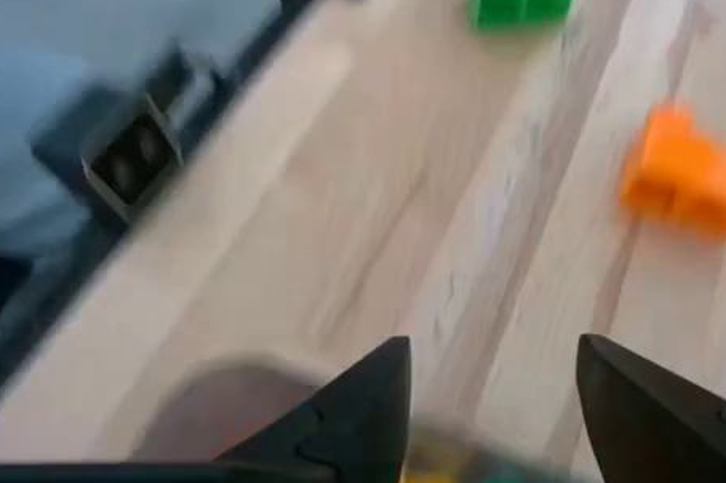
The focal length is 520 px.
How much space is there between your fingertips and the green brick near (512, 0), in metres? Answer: 0.280 m
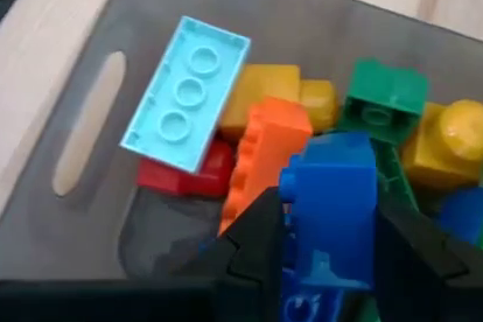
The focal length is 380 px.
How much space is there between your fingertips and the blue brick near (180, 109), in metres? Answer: 0.076 m
